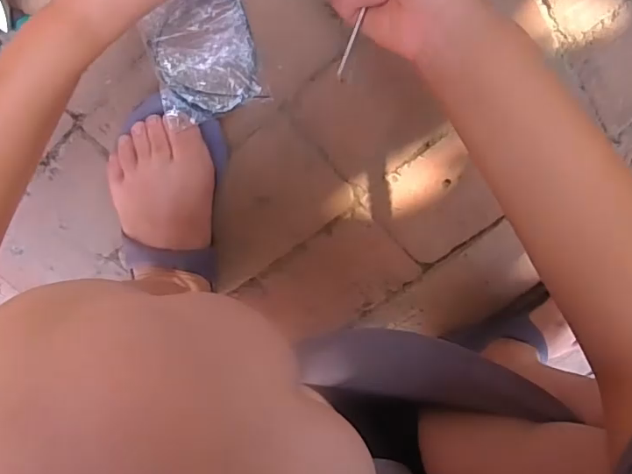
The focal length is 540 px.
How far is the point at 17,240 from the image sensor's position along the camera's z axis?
535 mm

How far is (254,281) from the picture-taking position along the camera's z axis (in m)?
0.572

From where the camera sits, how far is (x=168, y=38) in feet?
1.274

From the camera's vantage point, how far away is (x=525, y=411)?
38.8 cm

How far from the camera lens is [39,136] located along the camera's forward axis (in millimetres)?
265

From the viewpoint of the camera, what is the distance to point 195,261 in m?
0.458

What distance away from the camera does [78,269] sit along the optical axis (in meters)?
0.561

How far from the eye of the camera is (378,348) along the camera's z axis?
0.384m

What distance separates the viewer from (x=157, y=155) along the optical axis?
434mm
